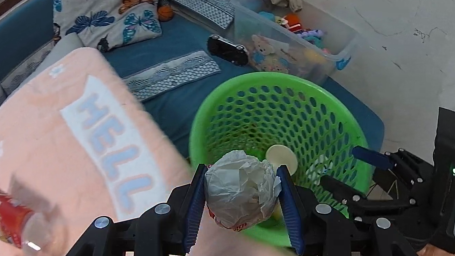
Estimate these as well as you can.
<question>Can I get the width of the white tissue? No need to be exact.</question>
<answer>40mm</answer>
